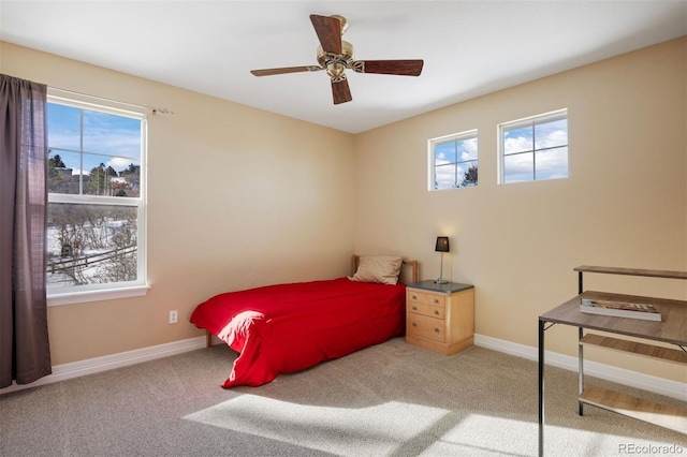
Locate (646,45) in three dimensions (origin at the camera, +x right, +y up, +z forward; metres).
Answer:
(2.29, 1.38, 2.61)

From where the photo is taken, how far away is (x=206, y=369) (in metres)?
2.96

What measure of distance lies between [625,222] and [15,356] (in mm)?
4703

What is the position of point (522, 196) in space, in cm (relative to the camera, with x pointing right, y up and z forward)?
(171, 30, 330)

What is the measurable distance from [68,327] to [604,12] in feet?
14.7

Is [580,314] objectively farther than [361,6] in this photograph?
No

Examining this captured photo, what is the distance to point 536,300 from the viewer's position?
3209 millimetres

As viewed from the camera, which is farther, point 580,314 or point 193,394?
point 193,394

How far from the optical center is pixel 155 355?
3.19 m

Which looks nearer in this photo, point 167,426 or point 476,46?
point 167,426

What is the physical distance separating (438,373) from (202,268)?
246 centimetres

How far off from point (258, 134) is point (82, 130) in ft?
5.36

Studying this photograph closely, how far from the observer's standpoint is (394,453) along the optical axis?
6.15 feet

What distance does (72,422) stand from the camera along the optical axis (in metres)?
2.16

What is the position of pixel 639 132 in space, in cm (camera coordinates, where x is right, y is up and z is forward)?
(228, 74, 267)

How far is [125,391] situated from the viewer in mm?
2564

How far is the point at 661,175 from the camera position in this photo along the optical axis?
257cm

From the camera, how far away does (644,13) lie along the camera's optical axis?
2221 millimetres

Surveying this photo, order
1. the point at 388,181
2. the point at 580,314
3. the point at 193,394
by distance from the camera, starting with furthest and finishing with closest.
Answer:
1. the point at 388,181
2. the point at 193,394
3. the point at 580,314

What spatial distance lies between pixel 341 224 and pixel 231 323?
235 cm

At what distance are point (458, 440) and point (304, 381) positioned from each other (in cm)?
123

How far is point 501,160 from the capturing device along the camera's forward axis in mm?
3514

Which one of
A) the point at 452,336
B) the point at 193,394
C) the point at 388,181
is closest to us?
the point at 193,394
